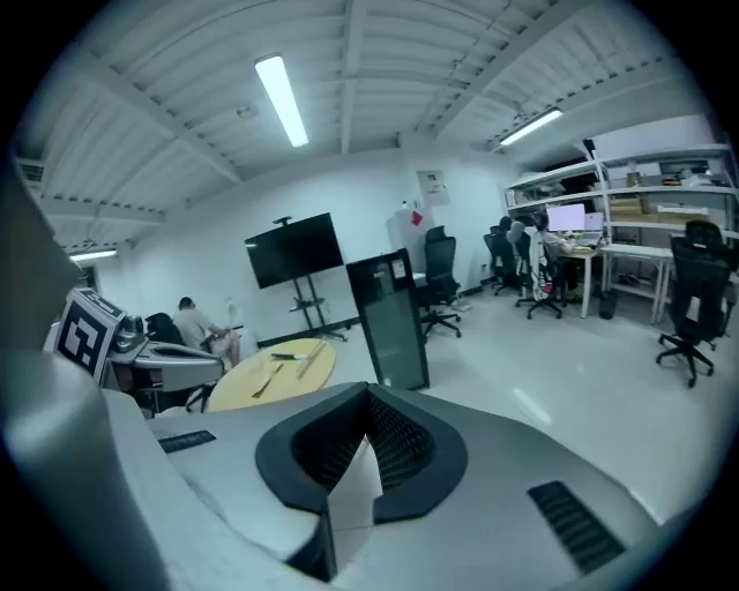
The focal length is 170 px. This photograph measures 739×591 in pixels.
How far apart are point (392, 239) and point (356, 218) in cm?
106.4

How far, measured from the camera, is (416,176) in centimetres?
399.6

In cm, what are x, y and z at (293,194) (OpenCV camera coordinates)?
(-172.0, -277.8, 392.0)

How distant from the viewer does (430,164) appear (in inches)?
156.34

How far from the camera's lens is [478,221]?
4.35 metres

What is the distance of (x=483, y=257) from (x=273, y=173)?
6363 millimetres

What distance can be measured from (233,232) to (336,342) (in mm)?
3940

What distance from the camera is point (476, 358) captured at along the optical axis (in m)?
2.14

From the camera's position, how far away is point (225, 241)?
12.685 feet

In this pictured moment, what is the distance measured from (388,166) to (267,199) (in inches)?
130.84

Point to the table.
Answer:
(289, 371)

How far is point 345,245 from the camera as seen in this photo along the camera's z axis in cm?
432.8

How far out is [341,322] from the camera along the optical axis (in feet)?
15.09

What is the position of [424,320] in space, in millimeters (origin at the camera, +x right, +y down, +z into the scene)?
(1235, 348, 3293)

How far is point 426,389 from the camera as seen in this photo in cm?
193.4
